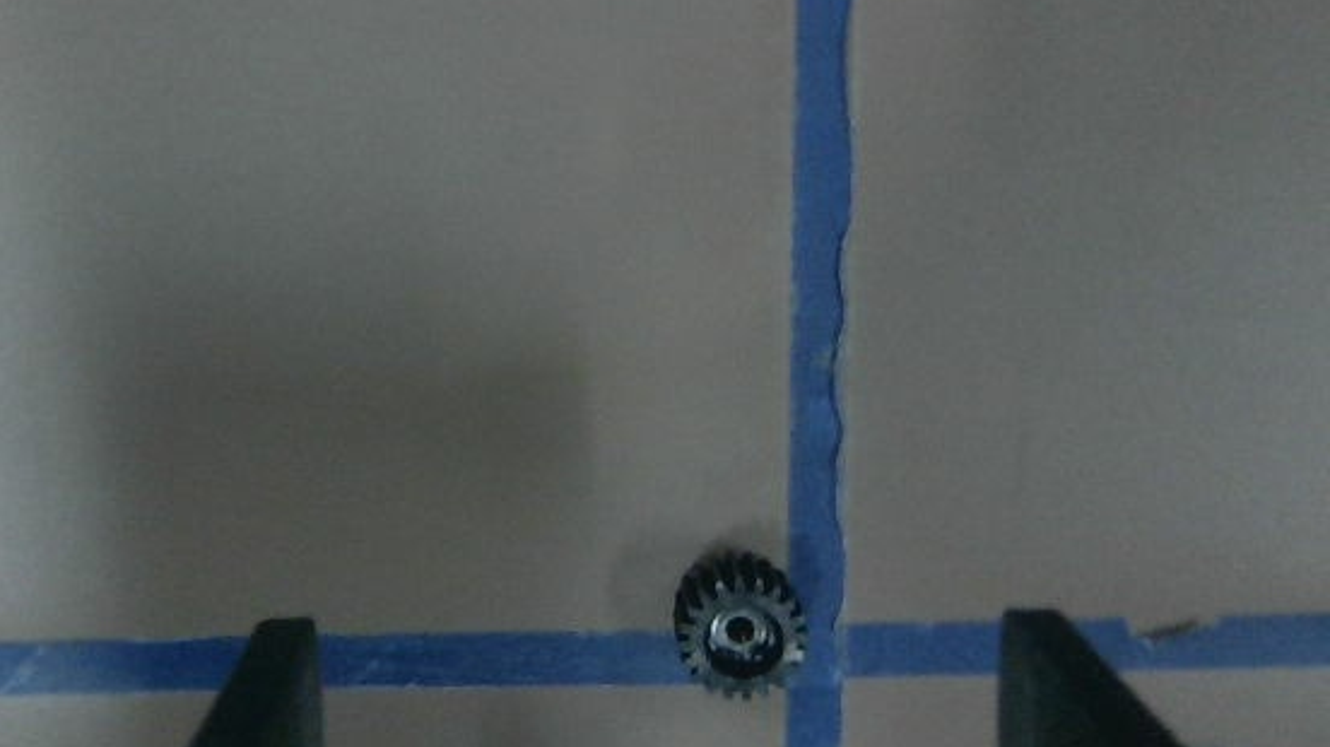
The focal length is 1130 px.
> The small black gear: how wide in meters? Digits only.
0.02
